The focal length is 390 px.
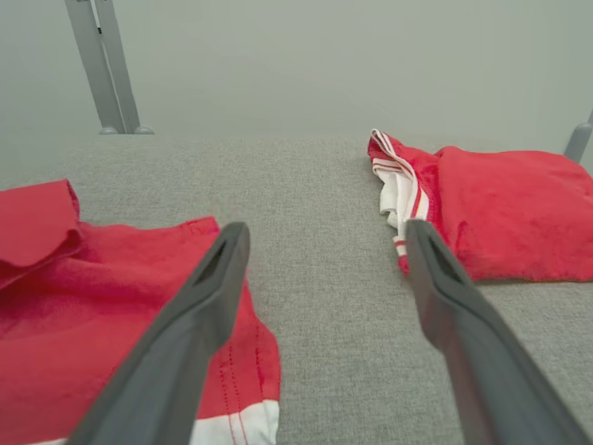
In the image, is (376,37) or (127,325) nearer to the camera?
(127,325)

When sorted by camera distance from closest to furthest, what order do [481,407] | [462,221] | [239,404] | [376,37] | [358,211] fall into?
[481,407], [239,404], [462,221], [358,211], [376,37]

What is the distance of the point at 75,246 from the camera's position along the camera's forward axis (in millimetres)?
226

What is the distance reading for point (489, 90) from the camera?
76.2cm

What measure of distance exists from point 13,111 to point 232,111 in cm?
41.5

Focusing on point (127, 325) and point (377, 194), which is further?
point (377, 194)

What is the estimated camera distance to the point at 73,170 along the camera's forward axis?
1.186 feet

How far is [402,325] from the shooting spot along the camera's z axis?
0.227 meters

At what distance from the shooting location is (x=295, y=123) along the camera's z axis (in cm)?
78.2

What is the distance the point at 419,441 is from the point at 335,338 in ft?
0.208

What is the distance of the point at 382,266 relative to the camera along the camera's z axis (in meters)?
0.264

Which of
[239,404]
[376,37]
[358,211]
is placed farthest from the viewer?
[376,37]

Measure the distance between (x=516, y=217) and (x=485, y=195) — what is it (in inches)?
1.11

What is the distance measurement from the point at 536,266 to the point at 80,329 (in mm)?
273

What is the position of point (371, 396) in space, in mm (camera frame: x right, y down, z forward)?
(37, 86, 196)

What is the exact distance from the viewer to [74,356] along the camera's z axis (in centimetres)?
18.5

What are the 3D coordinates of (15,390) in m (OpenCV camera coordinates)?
(-0.121, 0.072, 0.172)

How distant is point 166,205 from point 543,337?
274 mm

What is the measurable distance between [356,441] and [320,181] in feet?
0.717

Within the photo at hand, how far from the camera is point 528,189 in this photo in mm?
299

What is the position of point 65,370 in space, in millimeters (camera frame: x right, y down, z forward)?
(-103, 66, 179)

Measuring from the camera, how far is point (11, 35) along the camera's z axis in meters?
0.664

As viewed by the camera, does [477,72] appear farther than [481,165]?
Yes
